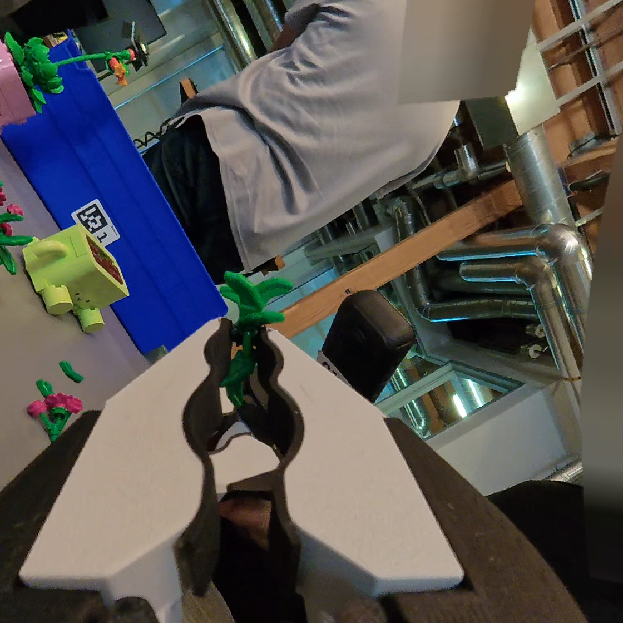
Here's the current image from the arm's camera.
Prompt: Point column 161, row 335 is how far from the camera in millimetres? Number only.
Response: 448

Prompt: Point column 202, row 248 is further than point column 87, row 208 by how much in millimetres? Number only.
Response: 477

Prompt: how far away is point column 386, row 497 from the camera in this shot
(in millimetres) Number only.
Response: 75

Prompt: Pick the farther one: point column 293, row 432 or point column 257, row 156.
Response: point column 257, row 156

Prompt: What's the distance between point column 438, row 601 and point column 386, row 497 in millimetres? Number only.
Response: 18

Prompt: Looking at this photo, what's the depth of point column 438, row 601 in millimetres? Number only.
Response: 60

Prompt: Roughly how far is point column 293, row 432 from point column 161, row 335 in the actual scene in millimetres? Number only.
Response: 385

